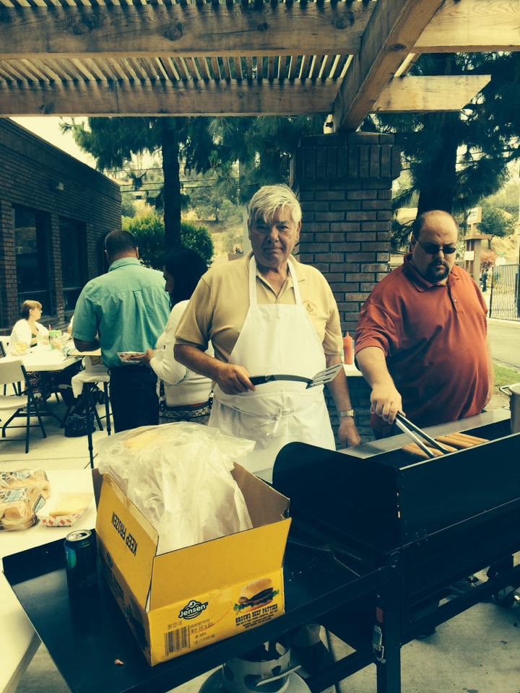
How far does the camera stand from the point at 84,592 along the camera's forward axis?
4.07ft

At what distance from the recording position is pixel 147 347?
377 cm

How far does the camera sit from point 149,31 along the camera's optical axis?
2.91m

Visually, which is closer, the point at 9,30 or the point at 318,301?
the point at 318,301

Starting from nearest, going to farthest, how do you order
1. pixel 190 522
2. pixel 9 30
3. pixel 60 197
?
1. pixel 190 522
2. pixel 9 30
3. pixel 60 197

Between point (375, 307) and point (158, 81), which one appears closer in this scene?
point (375, 307)

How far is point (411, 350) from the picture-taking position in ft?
7.75

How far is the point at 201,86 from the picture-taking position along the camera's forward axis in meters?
3.94

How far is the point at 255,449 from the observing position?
2.17 meters

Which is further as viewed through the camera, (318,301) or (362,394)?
(362,394)

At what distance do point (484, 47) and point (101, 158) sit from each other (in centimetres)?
999

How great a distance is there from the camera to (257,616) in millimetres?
1070

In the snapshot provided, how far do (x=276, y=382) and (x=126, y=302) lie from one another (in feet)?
6.31

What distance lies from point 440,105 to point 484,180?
14.4 feet

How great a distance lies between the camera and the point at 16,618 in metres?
1.25

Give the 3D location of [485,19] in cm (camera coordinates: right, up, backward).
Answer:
(111, 161, -263)

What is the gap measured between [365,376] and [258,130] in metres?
6.73

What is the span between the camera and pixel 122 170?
12.0m

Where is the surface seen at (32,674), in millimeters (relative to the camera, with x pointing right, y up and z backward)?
(-1000, -1441, -2350)

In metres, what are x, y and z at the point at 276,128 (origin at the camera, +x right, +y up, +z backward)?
(0.20, 2.73, -6.71)

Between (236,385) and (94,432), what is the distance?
4.35m

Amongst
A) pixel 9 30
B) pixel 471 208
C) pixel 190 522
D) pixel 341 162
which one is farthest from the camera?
pixel 471 208

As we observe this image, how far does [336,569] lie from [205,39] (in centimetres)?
282
